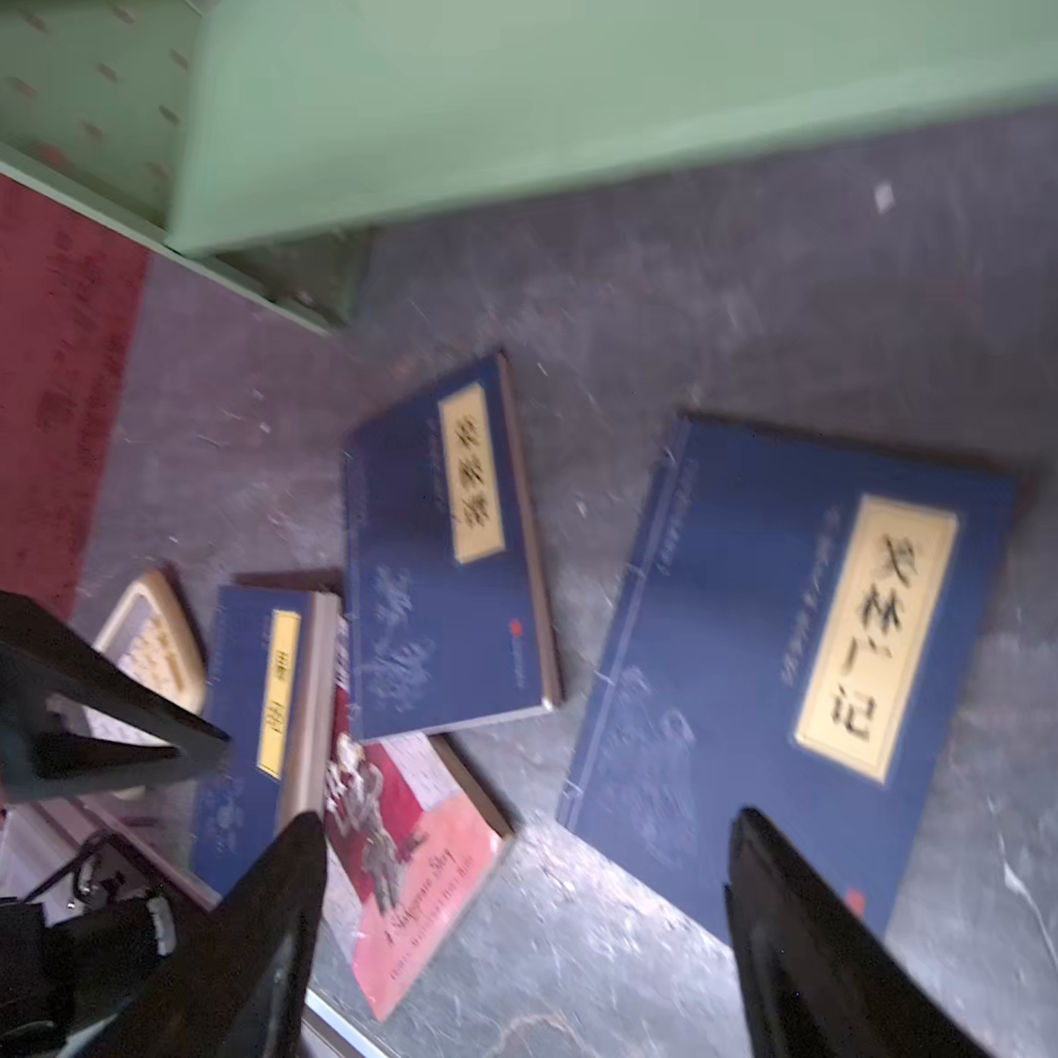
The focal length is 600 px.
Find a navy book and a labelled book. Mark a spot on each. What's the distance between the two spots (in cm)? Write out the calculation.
Navy book: pixel (815, 560), depth ≈ 23.7 cm
Labelled book: pixel (276, 630), depth ≈ 38.1 cm
Difference in the image plane ≈ 27.6 cm
Depth difference = 38.1 - 23.7 = 14.4 cm
Distance = √(difference in the image plane² + depth difference²) = √(27.6² + 14.4²) = 31.1 cm
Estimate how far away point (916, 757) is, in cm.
20.8
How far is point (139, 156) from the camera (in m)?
0.315
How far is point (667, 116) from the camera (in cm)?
17.6
